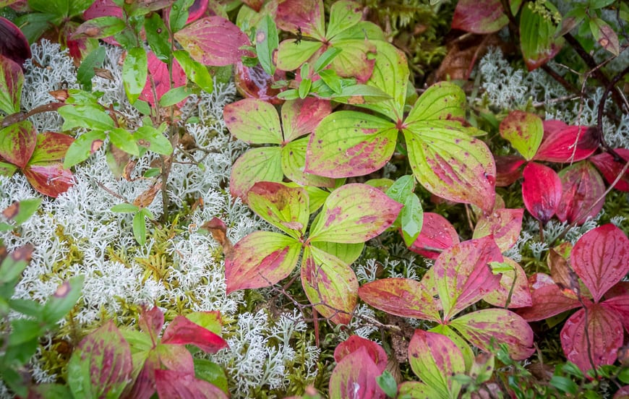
Q: Estimate the actual length of the red leaf @ (465, 274). Report lengths in cm. Leave out the unit.
A: 4.2
Q: Does the variegated red and green leaf @ (354, 215) surpass 1 centimetre in width? (yes/no)
A: Yes.
Q: open gripper how much for the red leaf @ (465, 274), in cm? Leave out the unit.
A: 2.8
Q: What is the longest dimension of the variegated red and green leaf @ (354, 215), in cm? Leave out the unit.
A: 4.3
